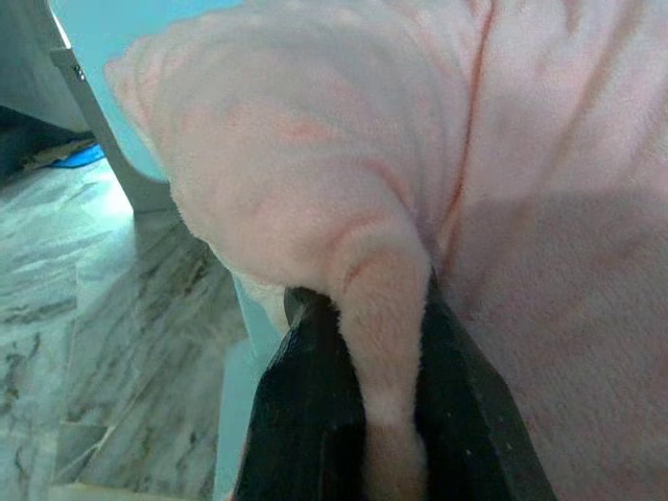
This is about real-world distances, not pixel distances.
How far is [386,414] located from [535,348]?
41 mm

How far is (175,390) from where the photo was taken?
771 mm

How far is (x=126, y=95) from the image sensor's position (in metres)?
0.136

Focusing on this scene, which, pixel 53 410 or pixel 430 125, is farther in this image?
pixel 53 410

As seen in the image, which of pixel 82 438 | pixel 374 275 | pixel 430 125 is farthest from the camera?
pixel 82 438

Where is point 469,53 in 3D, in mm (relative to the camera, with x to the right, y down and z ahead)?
(36, -55, 114)

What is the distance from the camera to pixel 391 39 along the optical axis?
11.2 centimetres

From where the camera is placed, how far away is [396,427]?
57 millimetres

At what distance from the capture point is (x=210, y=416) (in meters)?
0.715

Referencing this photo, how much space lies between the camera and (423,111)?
0.336 ft

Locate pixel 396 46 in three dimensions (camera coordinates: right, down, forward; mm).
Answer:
(15, -55, 110)

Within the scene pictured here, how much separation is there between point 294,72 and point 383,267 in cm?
4.9

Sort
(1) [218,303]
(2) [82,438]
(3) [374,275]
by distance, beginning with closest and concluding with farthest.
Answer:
1. (3) [374,275]
2. (2) [82,438]
3. (1) [218,303]

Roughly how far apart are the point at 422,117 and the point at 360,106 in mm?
23

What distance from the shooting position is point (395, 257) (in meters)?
0.061

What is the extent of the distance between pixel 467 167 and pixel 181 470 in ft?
2.283

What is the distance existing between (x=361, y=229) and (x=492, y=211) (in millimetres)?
48

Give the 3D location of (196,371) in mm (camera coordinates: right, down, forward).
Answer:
(-269, 221, 802)

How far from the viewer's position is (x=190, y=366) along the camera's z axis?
81.4 centimetres

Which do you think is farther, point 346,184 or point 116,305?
point 116,305

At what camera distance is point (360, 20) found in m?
0.113

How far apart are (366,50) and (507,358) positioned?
7.8 cm

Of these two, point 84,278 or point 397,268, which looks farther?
point 84,278
